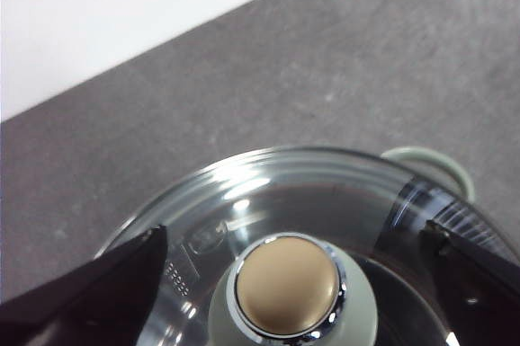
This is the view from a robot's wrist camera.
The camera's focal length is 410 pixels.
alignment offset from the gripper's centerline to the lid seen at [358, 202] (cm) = right by 4.3, down by 5.7
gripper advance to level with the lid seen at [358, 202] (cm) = 13.3
